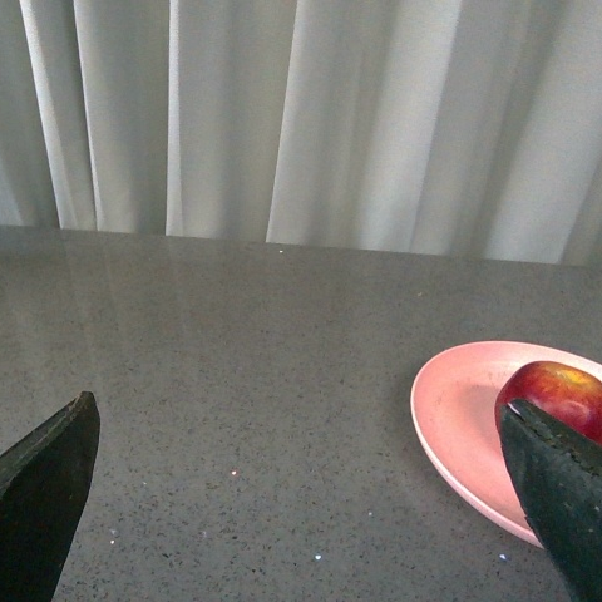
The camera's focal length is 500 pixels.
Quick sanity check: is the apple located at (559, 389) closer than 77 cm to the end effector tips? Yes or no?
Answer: yes
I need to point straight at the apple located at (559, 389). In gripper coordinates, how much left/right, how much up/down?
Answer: right by 22.1 cm / down by 16.5 cm
